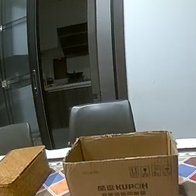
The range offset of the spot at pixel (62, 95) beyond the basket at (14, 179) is 3.31m.
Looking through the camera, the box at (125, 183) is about 0.42m away.
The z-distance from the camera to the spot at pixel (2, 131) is 1.17m.
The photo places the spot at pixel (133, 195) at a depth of 0.42m.
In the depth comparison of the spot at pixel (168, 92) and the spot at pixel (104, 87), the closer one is the spot at pixel (168, 92).
